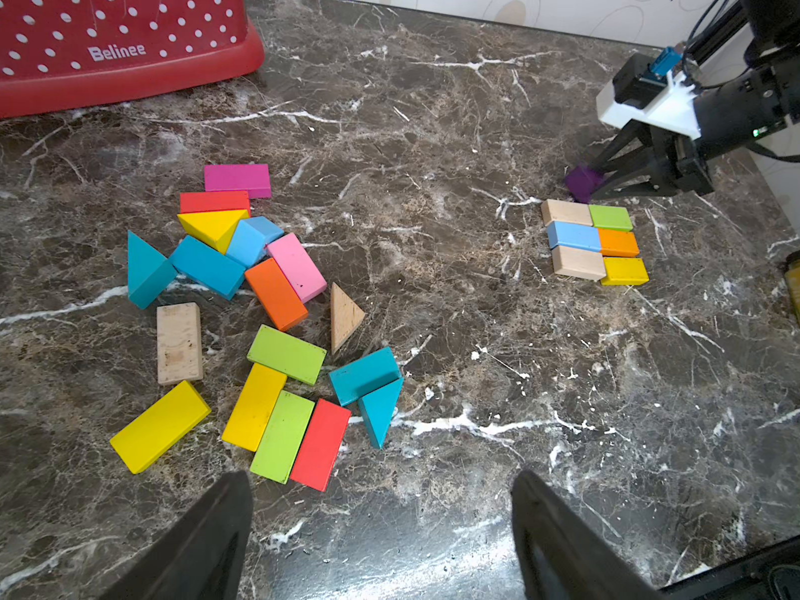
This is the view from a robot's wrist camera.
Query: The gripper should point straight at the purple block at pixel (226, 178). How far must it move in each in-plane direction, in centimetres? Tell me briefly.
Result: Approximately 15 centimetres left and 4 centimetres up.
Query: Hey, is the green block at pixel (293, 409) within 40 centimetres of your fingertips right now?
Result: yes
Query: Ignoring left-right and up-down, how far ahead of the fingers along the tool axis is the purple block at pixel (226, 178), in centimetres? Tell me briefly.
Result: 28 centimetres.
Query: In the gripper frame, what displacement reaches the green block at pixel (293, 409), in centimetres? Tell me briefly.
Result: It's 7 centimetres left, 11 centimetres down and 14 centimetres forward.
